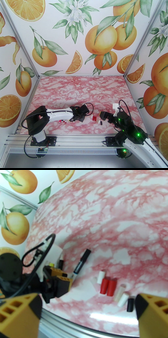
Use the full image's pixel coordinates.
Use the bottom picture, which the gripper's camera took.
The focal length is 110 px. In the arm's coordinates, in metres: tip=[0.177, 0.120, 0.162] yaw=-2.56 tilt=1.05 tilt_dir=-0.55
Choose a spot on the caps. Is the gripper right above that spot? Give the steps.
Caps: at (111, 288)
Going straight down, the gripper lands at: (133, 295)
Error right in the image ~ -0.048 m
Error up in the image ~ 0.023 m
Image right, in the arm's axes = (cos(yaw), sin(yaw)) = (cos(-2.56), sin(-2.56)) = (-0.836, -0.549)
Image up, in the arm's axes = (-sin(yaw), cos(yaw)) = (0.549, -0.836)
Move = error right * image right + error up * image up = -0.048 * (-0.836, -0.549) + 0.023 * (0.549, -0.836) = (0.053, 0.007) m
Goal = tip + move = (0.177, 0.120) + (0.053, 0.007) = (0.230, 0.127) m
Distance to move = sqrt(0.053**2 + 0.007**2) = 0.053 m
Lined up (within 0.02 m)? 0.053 >= 0.02, so no
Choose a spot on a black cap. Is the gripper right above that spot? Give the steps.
Black cap: at (130, 304)
Going straight down, the gripper lands at: (133, 295)
Error right in the image ~ -0.005 m
Error up in the image ~ -0.020 m
Image right, in the arm's axes = (cos(yaw), sin(yaw)) = (cos(-2.56), sin(-2.56)) = (-0.836, -0.549)
Image up, in the arm's axes = (-sin(yaw), cos(yaw)) = (0.549, -0.836)
Move = error right * image right + error up * image up = -0.005 * (-0.836, -0.549) + (-0.020) * (0.549, -0.836) = (-0.007, 0.019) m
Goal = tip + move = (0.177, 0.120) + (-0.007, 0.019) = (0.170, 0.139) m
Distance to move = sqrt((-0.007)**2 + 0.019**2) = 0.02025 m
Lined up (within 0.02 m)? 0.02025 >= 0.02, so no
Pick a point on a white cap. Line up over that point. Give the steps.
White cap: at (123, 300)
Going straight down, the gripper lands at: (133, 295)
Error right in the image ~ -0.022 m
Error up in the image ~ -0.007 m
Image right, in the arm's axes = (cos(yaw), sin(yaw)) = (cos(-2.56), sin(-2.56)) = (-0.836, -0.549)
Image up, in the arm's axes = (-sin(yaw), cos(yaw)) = (0.549, -0.836)
Move = error right * image right + error up * image up = -0.022 * (-0.836, -0.549) + (-0.007) * (0.549, -0.836) = (0.015, 0.018) m
Goal = tip + move = (0.177, 0.120) + (0.015, 0.018) = (0.192, 0.138) m
Distance to move = sqrt(0.015**2 + 0.018**2) = 0.023 m
Lined up before the move (within 0.02 m)? 0.023 >= 0.02, so no
